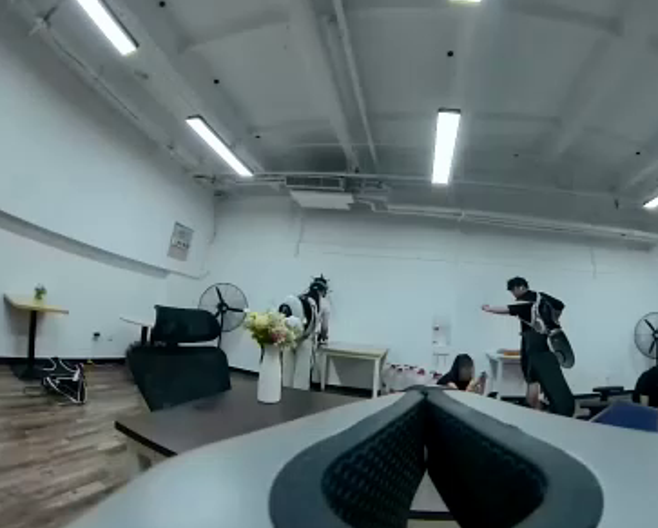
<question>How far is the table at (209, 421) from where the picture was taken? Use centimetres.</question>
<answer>79 centimetres</answer>
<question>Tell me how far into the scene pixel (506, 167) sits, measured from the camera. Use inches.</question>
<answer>133 inches</answer>
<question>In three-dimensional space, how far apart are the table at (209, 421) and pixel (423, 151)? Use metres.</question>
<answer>3.70 metres</answer>
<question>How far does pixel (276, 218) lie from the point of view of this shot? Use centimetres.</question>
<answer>466 centimetres</answer>
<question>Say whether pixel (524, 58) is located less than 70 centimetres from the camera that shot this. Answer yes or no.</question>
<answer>No</answer>
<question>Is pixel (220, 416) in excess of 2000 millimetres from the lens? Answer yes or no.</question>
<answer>No</answer>
